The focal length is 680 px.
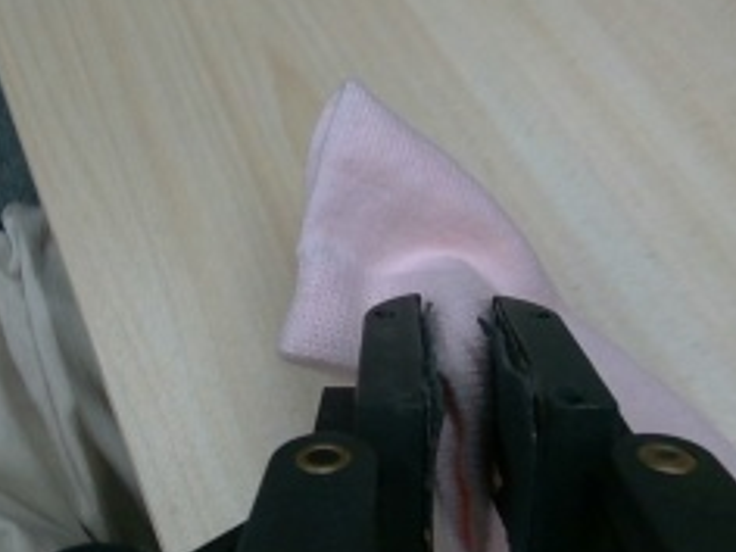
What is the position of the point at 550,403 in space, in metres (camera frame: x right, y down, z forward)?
(0.020, 0.014, 0.072)

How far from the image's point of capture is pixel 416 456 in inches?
2.91

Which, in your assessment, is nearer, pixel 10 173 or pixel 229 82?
pixel 229 82

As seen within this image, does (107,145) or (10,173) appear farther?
(10,173)

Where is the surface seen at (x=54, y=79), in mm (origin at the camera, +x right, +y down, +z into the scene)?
(-83, -52, 186)

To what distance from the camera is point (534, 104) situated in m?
0.168

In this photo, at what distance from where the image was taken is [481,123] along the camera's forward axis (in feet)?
0.547

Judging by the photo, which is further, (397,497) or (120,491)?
(120,491)

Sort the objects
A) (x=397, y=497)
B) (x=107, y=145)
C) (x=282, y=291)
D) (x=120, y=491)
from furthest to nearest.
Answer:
1. (x=120, y=491)
2. (x=107, y=145)
3. (x=282, y=291)
4. (x=397, y=497)

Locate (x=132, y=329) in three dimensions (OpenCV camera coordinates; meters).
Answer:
(-0.052, 0.012, 0.152)

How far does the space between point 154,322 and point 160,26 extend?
0.088 metres

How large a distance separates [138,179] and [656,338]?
0.126 metres

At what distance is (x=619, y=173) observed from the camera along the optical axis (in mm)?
157

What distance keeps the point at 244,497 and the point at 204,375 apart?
28 mm

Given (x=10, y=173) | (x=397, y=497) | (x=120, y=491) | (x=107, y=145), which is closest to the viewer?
(x=397, y=497)

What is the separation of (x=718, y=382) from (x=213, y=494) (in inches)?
4.12

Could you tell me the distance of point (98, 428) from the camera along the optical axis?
7.89 inches

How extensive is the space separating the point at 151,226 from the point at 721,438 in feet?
0.436

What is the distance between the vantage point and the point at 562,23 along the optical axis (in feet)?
0.582

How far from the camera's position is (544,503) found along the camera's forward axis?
0.073 m

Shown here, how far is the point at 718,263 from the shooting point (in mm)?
145

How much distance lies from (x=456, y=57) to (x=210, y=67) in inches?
2.54

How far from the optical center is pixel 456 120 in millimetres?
168
